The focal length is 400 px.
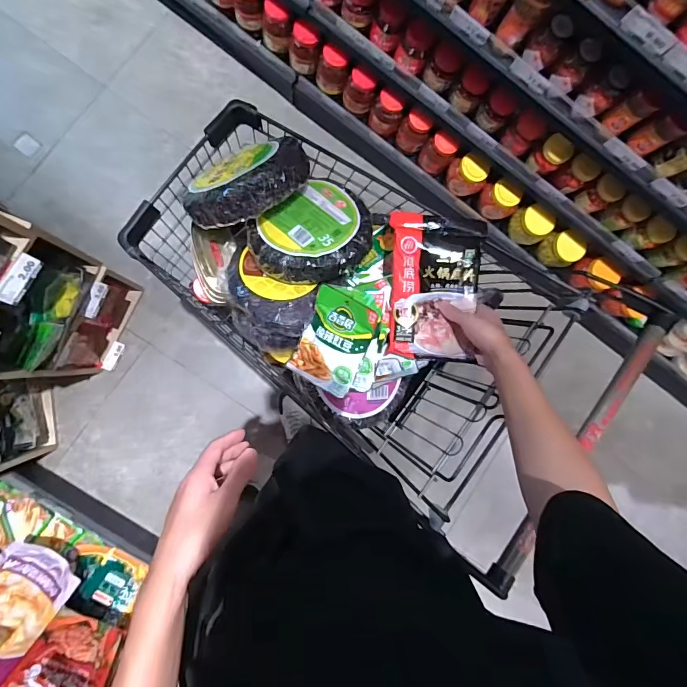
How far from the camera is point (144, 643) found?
325 mm

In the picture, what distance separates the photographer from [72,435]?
4.053ft

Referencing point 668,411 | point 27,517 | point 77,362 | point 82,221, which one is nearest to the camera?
point 27,517

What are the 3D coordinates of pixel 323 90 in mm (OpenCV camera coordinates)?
(-62, -763, 1209)

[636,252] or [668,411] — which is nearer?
[636,252]

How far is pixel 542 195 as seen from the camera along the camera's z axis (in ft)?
3.614

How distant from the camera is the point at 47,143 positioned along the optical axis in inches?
49.60

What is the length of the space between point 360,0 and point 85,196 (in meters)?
1.012

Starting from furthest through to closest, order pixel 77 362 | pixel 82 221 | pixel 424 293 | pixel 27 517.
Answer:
pixel 82 221, pixel 77 362, pixel 27 517, pixel 424 293

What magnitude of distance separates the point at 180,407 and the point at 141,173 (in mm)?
812

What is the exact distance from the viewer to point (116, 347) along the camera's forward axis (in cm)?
125.1

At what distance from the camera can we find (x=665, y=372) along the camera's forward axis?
1.410m

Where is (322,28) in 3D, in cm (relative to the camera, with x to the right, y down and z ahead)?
(-5.5, -81.9, 104.3)

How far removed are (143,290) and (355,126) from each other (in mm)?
842

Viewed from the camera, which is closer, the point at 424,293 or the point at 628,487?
the point at 424,293

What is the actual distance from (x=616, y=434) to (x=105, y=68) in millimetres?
2164

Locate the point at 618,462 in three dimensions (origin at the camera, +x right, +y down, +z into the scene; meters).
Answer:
(1.009, 0.438, 1.498)

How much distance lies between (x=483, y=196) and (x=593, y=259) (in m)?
0.371

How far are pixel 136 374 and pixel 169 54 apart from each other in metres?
1.046

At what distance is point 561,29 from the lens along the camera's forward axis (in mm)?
754

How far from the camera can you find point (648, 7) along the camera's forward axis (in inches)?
25.48

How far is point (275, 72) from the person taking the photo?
1257mm

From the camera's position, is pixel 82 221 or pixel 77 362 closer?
pixel 77 362
